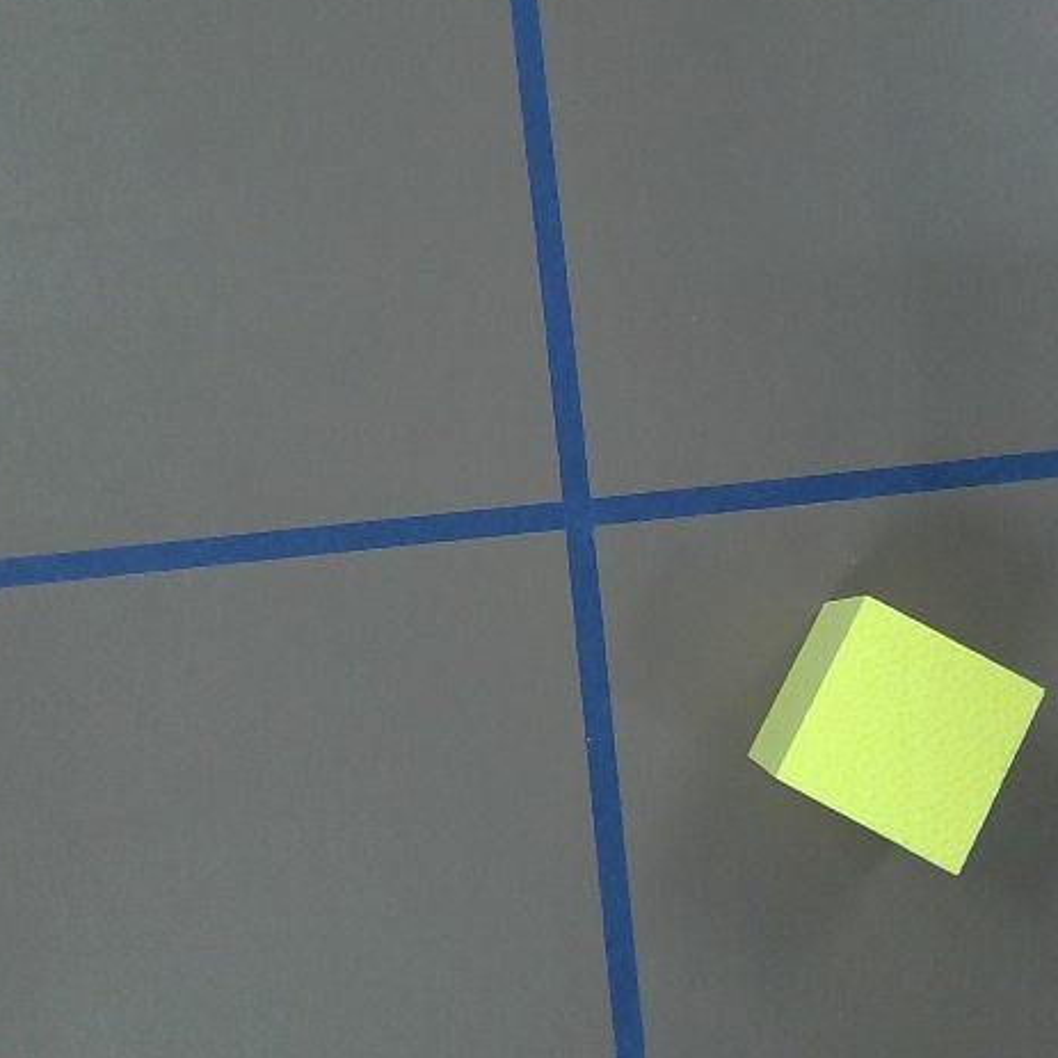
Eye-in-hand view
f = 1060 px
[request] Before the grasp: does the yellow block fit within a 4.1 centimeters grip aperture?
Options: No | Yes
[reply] No
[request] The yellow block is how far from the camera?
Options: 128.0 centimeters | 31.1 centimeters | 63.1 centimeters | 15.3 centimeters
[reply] 31.1 centimeters
